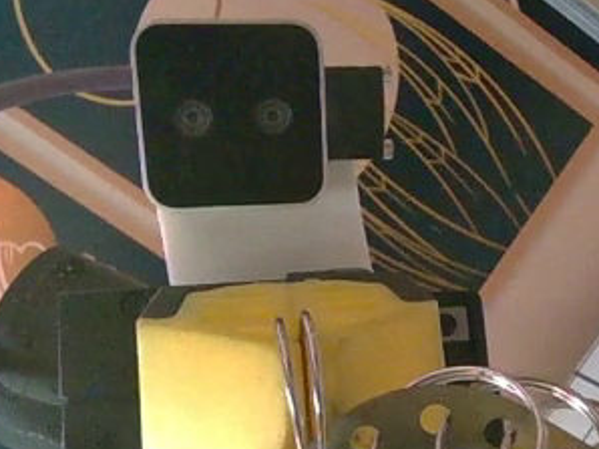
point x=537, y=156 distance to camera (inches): 31
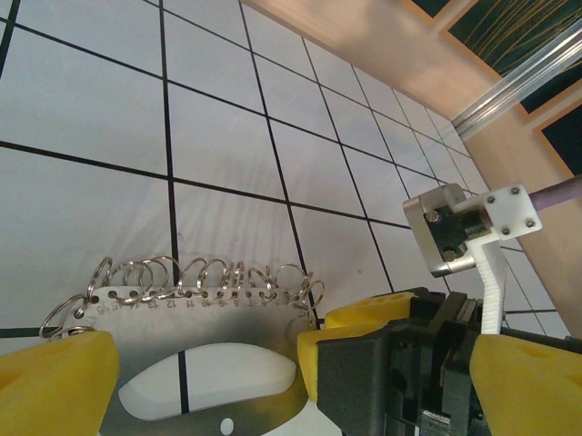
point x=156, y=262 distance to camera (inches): 8
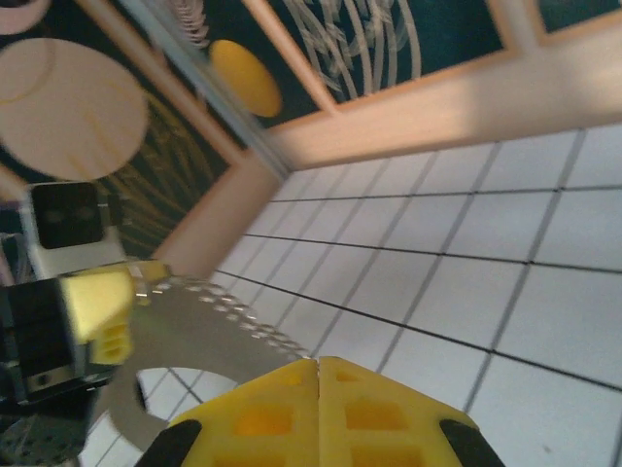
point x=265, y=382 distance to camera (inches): 3
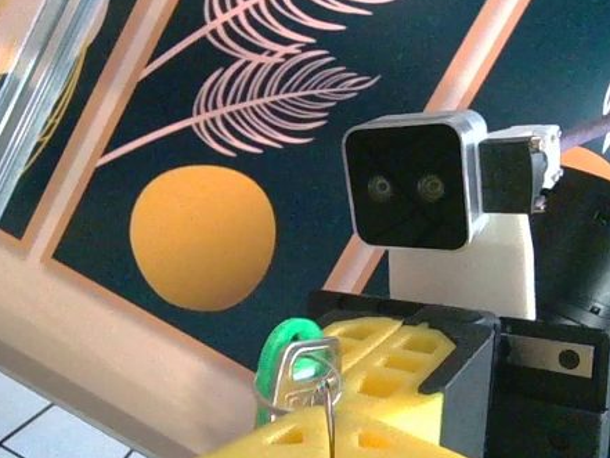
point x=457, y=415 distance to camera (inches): 5
